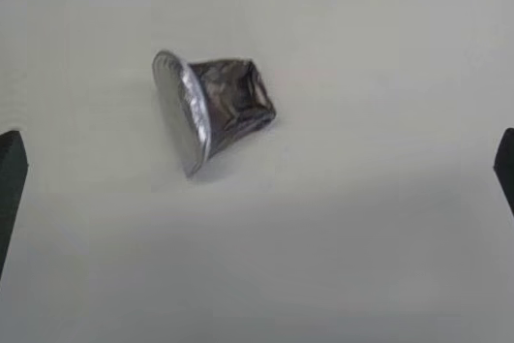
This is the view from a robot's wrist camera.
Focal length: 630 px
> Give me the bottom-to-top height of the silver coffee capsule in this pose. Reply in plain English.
It's 2.7cm tall.
